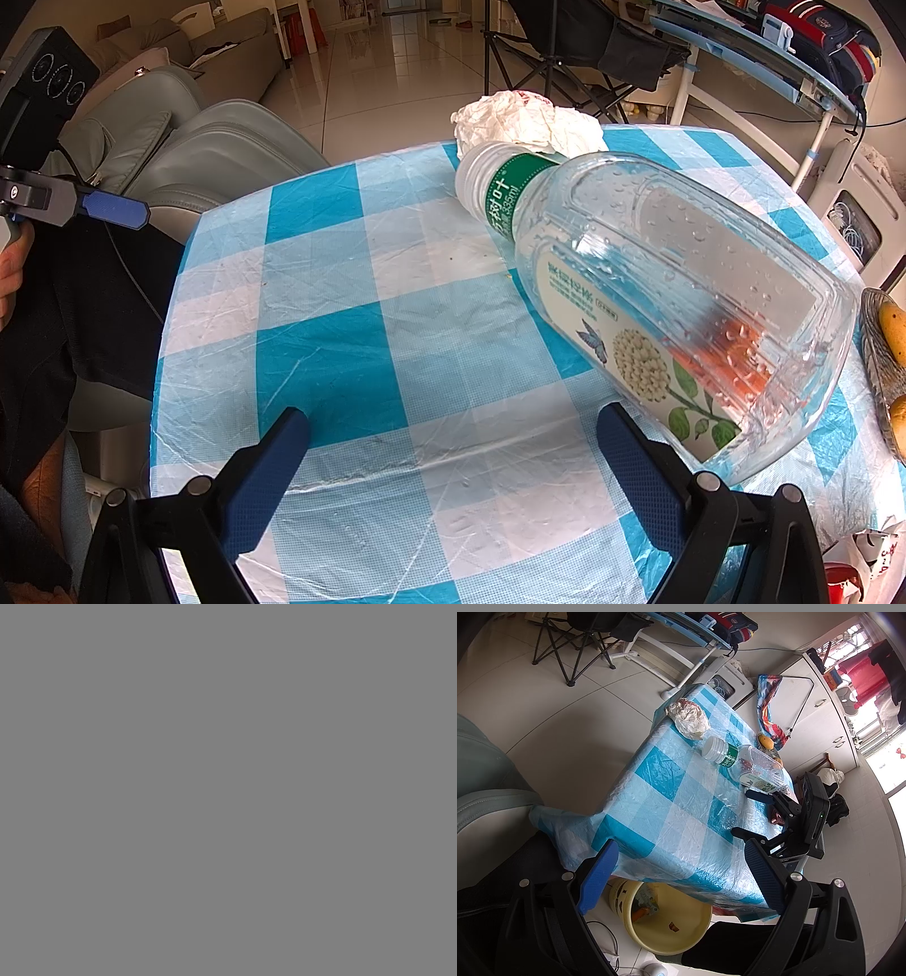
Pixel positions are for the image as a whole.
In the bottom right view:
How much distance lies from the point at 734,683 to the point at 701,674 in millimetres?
246

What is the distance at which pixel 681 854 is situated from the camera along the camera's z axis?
0.571 feet

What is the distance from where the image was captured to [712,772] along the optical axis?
0.271 meters

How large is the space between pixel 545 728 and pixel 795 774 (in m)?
1.894

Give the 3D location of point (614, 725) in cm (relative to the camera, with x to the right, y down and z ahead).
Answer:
(-30.9, -32.4, 73.2)

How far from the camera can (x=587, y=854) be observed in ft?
0.563

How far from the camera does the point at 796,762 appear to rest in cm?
130.9

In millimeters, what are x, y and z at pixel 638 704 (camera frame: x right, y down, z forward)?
(-243, -519, 890)

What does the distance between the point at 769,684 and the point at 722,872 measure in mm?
1250

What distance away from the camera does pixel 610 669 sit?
0.884 metres

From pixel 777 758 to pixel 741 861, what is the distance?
38.8 cm

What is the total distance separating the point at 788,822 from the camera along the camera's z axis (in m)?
0.240

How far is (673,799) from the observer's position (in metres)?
0.200

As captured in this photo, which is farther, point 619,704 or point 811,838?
point 619,704

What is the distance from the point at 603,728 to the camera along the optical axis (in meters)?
0.685

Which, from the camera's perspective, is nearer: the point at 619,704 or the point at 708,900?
the point at 708,900

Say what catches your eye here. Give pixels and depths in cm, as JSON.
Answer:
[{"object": "yellow bucket", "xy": [665, 920], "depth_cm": 41.8}]

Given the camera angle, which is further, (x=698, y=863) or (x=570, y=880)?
(x=698, y=863)
